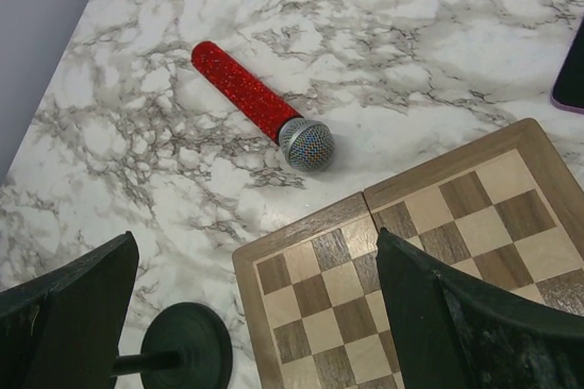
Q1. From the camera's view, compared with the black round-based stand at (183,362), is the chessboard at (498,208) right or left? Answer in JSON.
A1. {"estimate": "right"}

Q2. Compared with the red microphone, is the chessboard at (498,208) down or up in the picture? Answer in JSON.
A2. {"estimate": "down"}

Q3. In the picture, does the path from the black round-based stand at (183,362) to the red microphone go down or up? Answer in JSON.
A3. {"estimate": "up"}

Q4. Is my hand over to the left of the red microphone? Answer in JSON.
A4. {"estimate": true}

